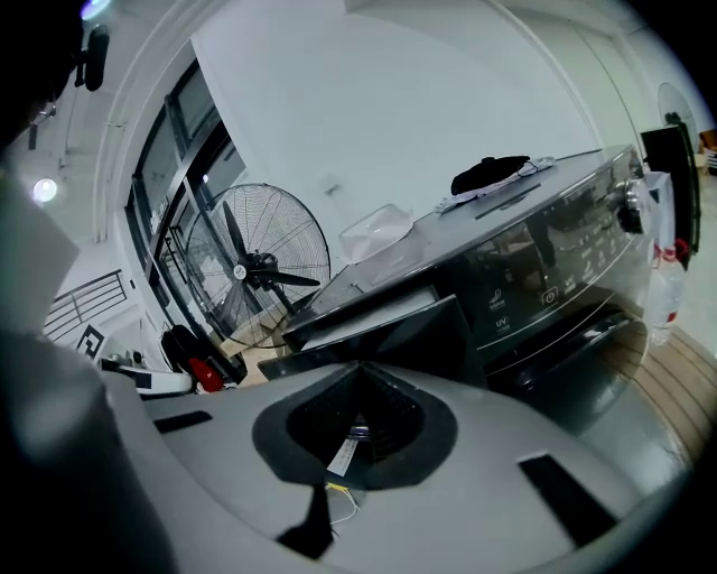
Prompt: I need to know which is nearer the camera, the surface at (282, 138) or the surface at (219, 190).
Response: Going with the surface at (282, 138).

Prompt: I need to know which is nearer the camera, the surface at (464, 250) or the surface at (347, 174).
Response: Going with the surface at (464, 250).

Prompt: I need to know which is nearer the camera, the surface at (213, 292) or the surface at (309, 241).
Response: Going with the surface at (309, 241).

